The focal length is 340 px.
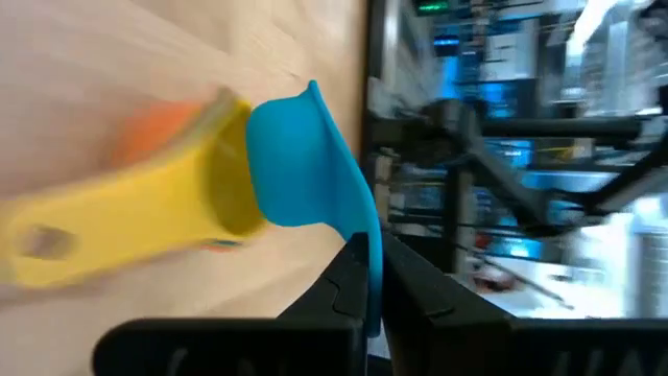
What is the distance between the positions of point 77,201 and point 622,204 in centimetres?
62.0

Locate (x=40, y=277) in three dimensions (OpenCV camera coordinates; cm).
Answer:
(-10.2, 3.0, 11.5)

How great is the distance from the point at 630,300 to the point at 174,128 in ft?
14.74

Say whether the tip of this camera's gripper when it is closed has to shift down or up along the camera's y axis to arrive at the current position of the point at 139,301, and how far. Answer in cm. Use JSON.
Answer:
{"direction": "down", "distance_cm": 4.6}

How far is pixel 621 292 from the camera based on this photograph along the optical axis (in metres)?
3.44

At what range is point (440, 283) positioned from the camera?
0.07m

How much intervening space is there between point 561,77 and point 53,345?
5.15m

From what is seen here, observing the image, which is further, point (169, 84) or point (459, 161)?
point (459, 161)

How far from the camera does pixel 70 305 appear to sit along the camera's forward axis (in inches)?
6.42

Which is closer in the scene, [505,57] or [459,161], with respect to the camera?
[459,161]

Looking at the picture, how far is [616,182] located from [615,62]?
4368 millimetres

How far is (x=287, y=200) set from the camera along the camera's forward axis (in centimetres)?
14.3

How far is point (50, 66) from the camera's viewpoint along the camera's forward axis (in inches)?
5.86

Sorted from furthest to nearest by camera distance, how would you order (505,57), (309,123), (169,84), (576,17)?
(505,57) → (576,17) → (169,84) → (309,123)

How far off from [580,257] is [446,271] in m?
3.91

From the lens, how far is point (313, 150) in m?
0.14

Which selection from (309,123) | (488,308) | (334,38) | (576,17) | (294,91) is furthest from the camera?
(576,17)

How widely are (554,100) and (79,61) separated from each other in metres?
5.07

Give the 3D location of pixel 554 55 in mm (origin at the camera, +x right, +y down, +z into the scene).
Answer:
(2697, -1672, 4141)

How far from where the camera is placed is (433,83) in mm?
5197

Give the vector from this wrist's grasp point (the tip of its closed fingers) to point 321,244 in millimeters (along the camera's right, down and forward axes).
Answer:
(-29, 49, 321)

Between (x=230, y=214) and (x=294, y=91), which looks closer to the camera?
(x=230, y=214)

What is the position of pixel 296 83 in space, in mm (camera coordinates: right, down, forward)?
(-41, -111, 348)

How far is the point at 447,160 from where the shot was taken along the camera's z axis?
499 millimetres

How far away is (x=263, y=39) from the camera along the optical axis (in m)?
0.29

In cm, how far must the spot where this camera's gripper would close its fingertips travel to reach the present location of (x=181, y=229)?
8.8

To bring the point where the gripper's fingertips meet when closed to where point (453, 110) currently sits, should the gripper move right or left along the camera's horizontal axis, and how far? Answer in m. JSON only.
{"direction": "right", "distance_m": 0.155}
